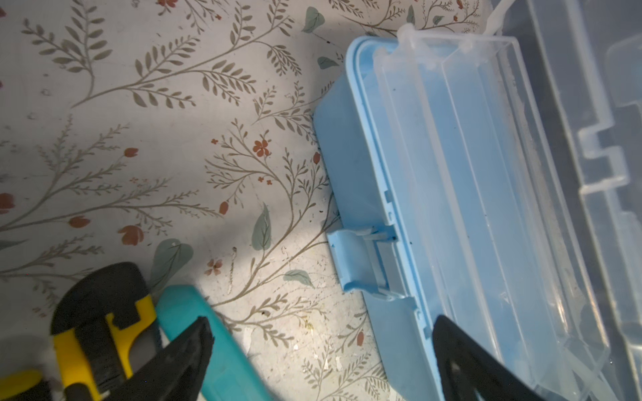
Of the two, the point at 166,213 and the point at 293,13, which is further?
the point at 293,13

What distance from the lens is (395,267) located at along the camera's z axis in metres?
0.129

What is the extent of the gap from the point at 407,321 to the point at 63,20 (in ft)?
0.877

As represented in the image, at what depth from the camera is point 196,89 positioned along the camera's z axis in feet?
0.523

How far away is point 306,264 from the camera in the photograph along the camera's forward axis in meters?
0.181

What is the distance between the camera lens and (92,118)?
0.433 ft

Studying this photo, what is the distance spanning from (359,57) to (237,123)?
0.097 meters

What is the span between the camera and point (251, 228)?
0.542 feet

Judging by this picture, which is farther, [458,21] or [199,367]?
[458,21]

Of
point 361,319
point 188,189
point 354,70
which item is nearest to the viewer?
point 354,70

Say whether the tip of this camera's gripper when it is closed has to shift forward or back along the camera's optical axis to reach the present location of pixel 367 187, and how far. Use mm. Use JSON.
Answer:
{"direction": "forward", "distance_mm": 49}

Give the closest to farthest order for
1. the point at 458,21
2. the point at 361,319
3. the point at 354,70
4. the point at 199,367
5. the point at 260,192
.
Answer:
1. the point at 199,367
2. the point at 354,70
3. the point at 260,192
4. the point at 361,319
5. the point at 458,21

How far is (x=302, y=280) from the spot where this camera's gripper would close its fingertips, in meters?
0.086

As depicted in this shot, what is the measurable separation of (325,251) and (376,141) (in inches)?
3.93

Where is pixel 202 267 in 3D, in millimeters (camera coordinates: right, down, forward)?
(-79, 42, 149)

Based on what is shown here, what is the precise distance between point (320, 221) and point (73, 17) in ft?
0.642

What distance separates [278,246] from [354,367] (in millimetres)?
117

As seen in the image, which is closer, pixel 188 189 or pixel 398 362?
pixel 188 189

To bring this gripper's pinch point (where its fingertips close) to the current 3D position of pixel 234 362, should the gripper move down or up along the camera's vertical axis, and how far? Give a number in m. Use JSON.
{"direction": "down", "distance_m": 0.044}

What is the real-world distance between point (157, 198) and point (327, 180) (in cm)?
12.3

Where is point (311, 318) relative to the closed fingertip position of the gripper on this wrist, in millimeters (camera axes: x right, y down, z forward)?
(-7, 36, 84)

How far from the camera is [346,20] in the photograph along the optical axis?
232mm

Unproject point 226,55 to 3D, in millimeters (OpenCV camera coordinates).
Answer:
(-73, -103, 171)

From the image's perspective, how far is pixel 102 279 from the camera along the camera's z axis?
115mm

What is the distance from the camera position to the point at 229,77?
0.171m

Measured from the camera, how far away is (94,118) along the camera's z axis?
132mm

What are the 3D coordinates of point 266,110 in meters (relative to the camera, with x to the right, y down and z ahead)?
(-0.044, -0.067, 0.181)
